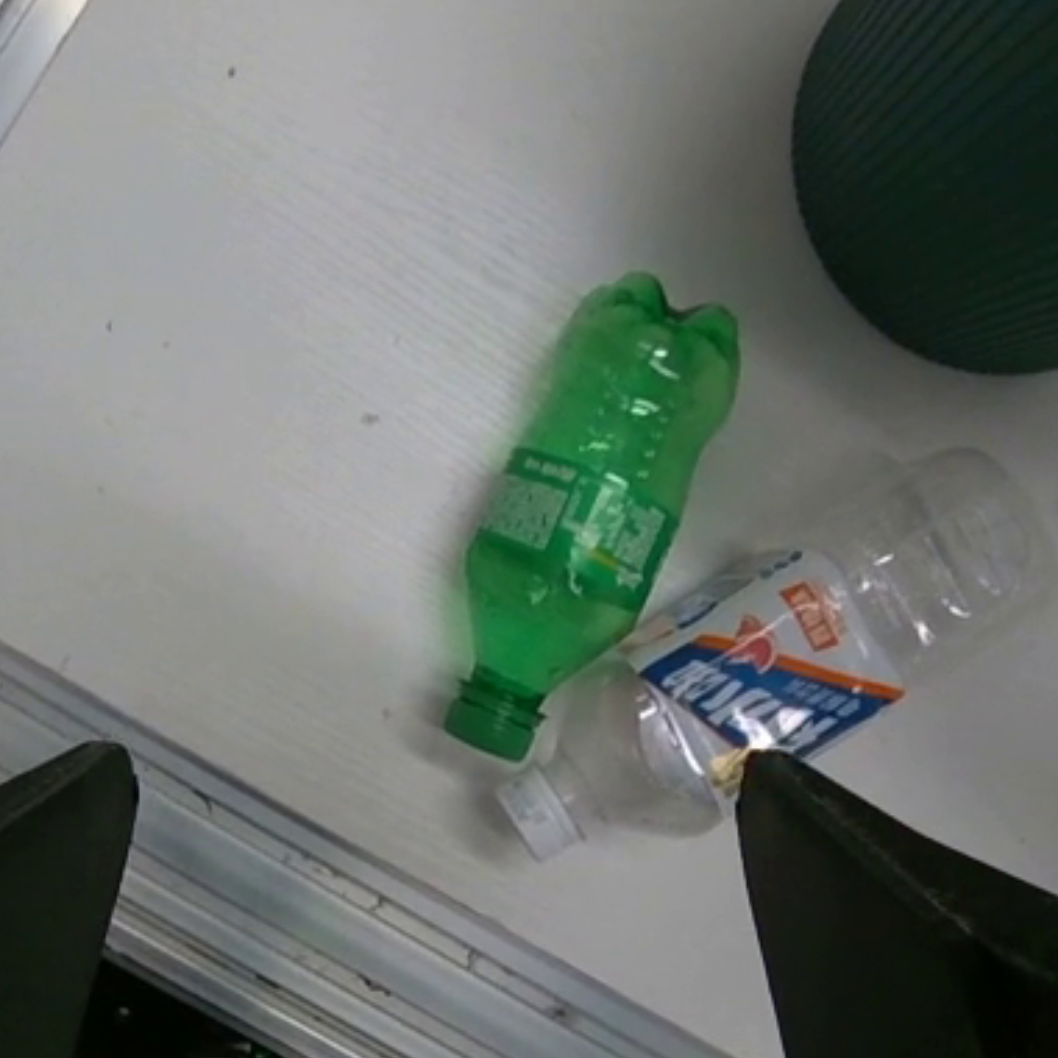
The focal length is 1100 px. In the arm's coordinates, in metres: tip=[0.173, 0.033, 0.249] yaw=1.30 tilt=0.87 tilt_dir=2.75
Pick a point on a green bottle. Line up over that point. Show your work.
Green bottle: at (588, 502)
Going straight down, the gripper lands at: (363, 678)
Gap right in the picture: about 0.066 m
Gap up in the picture: about 0.057 m
Picture right, in the arm's axes = (cos(yaw), sin(yaw)) = (cos(1.30), sin(1.30)) = (0.267, 0.964)
Picture up, in the arm's axes = (-sin(yaw), cos(yaw)) = (-0.964, 0.267)
Move = gap right * picture right + gap up * picture up = 0.066 * (0.267, 0.964) + 0.057 * (-0.964, 0.267) = (-0.037, 0.079) m
New position = tip + move = (0.173, 0.033) + (-0.037, 0.079) = (0.136, 0.112) m
Distance to move = sqrt((-0.037)^2 + 0.079^2) = 0.087 m
Lined up before the move (within 0.02 m)? 0.087 >= 0.02, so no
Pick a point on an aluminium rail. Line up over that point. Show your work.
Aluminium rail: at (20, 669)
Going straight down, the gripper lands at: (363, 678)
Gap right in the picture: about -0.120 m
Gap up in the picture: about 0.003 m
Picture right, in the arm's axes = (cos(yaw), sin(yaw)) = (cos(1.30), sin(1.30)) = (0.267, 0.964)
Picture up, in the arm's axes = (-sin(yaw), cos(yaw)) = (-0.964, 0.267)
Move = gap right * picture right + gap up * picture up = -0.120 * (0.267, 0.964) + 0.003 * (-0.964, 0.267) = (-0.035, -0.115) m
New position = tip + move = (0.173, 0.033) + (-0.035, -0.115) = (0.138, -0.082) m
Distance to move = sqrt((-0.035)^2 + (-0.115)^2) = 0.120 m
Lined up before the move (within 0.02 m)? 0.120 >= 0.02, so no
